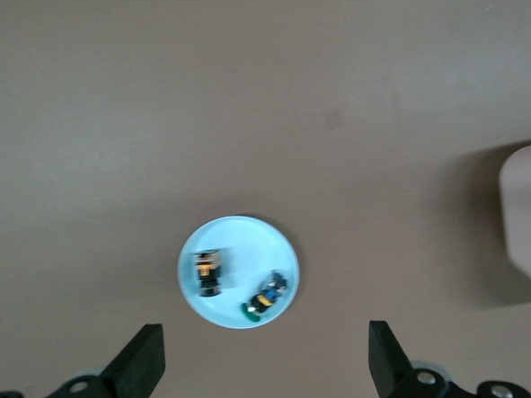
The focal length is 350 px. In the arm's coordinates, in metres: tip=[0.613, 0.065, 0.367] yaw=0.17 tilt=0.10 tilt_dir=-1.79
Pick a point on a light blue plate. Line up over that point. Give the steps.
Light blue plate: at (254, 249)
Where the gripper would land: (293, 195)
Error right in the picture: about -0.061 m
Error up in the picture: about -0.085 m
Picture right, in the arm's axes = (cos(yaw), sin(yaw)) = (cos(0.17), sin(0.17)) = (0.986, 0.169)
Picture up, in the arm's axes = (-sin(yaw), cos(yaw)) = (-0.169, 0.986)
Move = error right * picture right + error up * picture up = -0.061 * (0.986, 0.169) + (-0.085) * (-0.169, 0.986) = (-0.046, -0.094) m
Goal = tip + move = (0.613, 0.065) + (-0.046, -0.094) = (0.567, -0.029) m
Length of the move = sqrt((-0.046)^2 + (-0.094)^2) = 0.105 m
Lined up before the move (within 0.02 m)? 0.105 >= 0.02, so no
